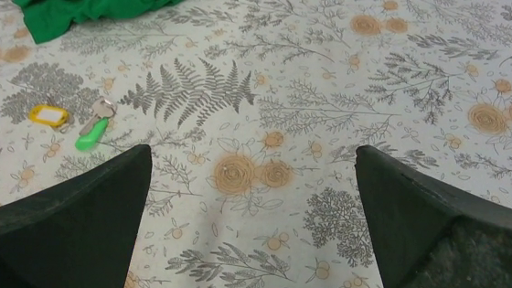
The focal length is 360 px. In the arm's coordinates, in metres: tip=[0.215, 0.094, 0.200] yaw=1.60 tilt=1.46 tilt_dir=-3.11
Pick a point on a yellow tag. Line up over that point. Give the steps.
Yellow tag: pixel (43, 114)
Where the gripper would land: (264, 255)
Error right in the image ≈ -0.245 m
Error up in the image ≈ 0.147 m
Image right, in the arm's axes = (cos(yaw), sin(yaw)) = (cos(1.60), sin(1.60)) = (-0.029, 1.000)
Image up, in the arm's axes = (-sin(yaw), cos(yaw)) = (-1.000, -0.029)
Move = error right * image right + error up * image up = -0.245 * (-0.029, 1.000) + 0.147 * (-1.000, -0.029) = (-0.140, -0.249) m
Goal = tip + move = (0.215, 0.094) + (-0.140, -0.249) = (0.075, -0.155) m
Distance to move = sqrt((-0.140)^2 + (-0.249)^2) = 0.286 m
Lined up already (within 0.02 m)? 0.286 >= 0.02, so no
